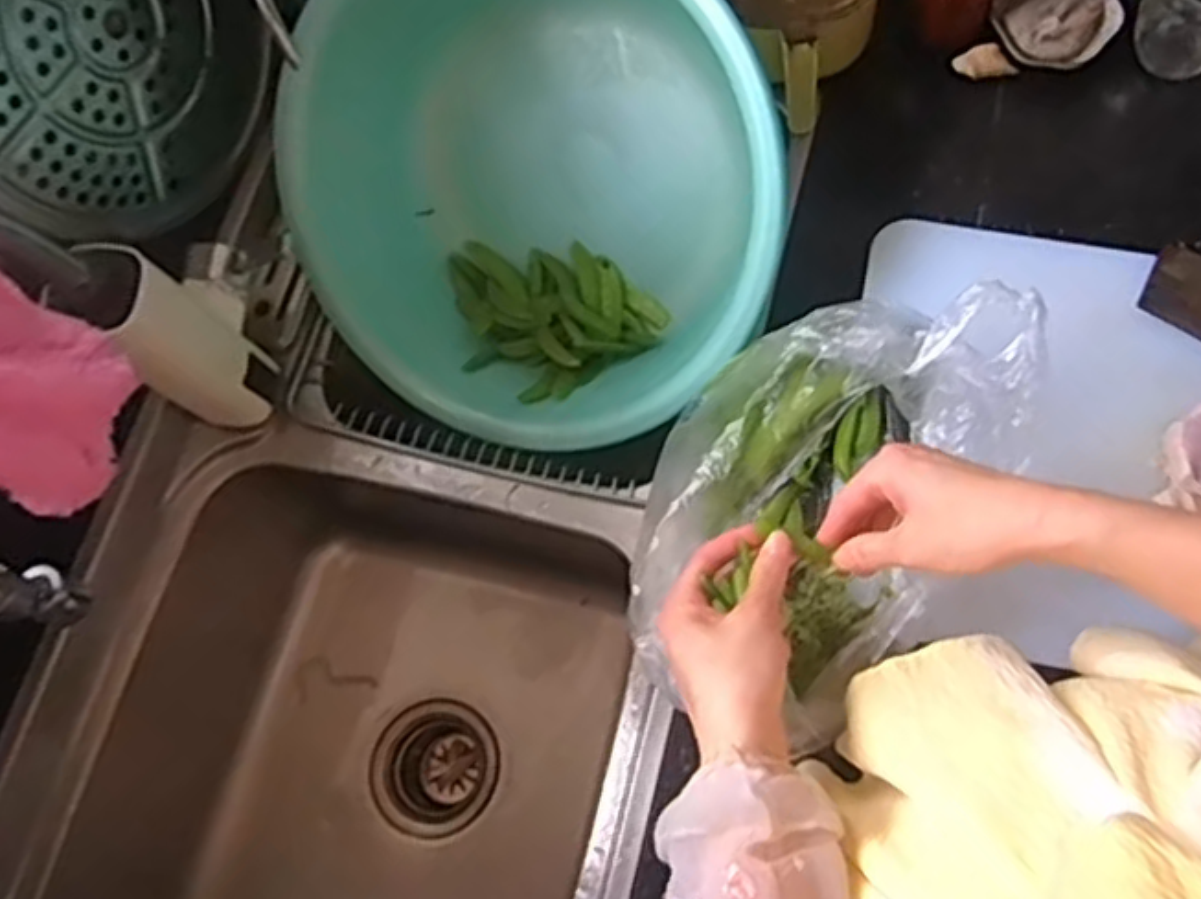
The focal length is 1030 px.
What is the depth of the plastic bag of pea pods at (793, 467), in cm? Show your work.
Edges: (938, 315), (674, 701)
Real span ≈ 28.6 cm
Apparent span = sqrt((938 - 674)^2 + (701 - 315)^2) = 468 px
Depth = focal length * real span / apparent span = 1030 * 28.6 / 468 = 62.9 cm
